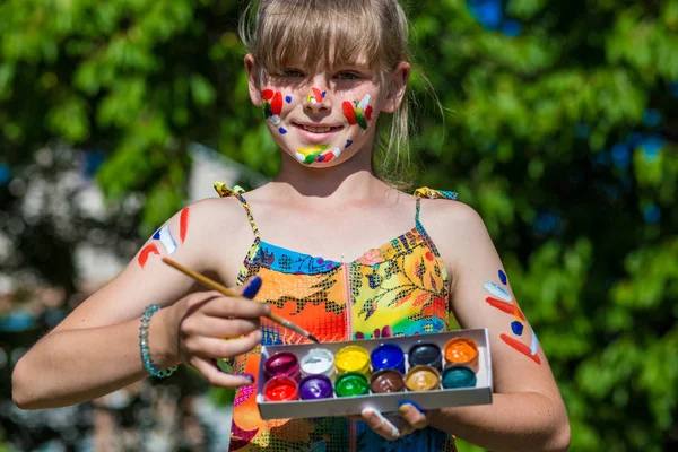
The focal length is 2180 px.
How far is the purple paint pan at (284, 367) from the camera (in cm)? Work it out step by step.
Endpoints: (263, 367), (300, 367)
True size ≈ 3.2 cm
Size in the image = 300 − 263 = 37 px
Distance = focal length × true size ÷ size in the image = 2180 × 3.2 ÷ 37 = 188.5 cm
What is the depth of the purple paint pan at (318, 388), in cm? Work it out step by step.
Endpoints: (298, 387), (333, 387)
True size ≈ 3.0 cm
Size in the image = 333 − 298 = 35 px
Distance = focal length × true size ÷ size in the image = 2180 × 3.0 ÷ 35 = 186.9 cm
